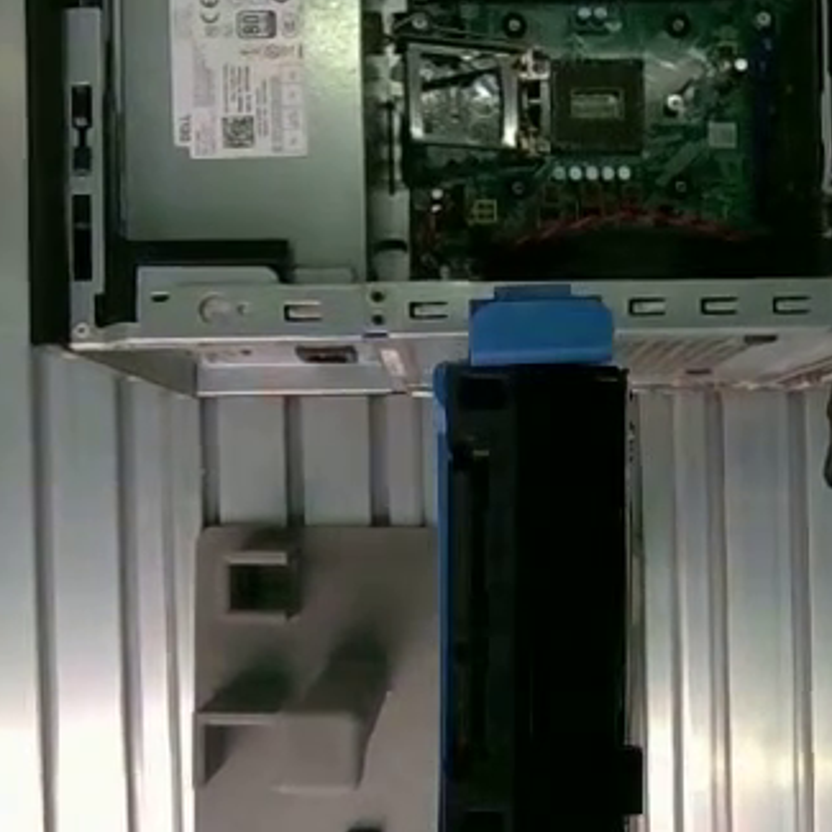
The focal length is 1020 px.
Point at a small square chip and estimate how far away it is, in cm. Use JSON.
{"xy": [597, 90], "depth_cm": 46.0}
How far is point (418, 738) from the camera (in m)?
0.47
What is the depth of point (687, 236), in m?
0.32
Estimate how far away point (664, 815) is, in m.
0.48
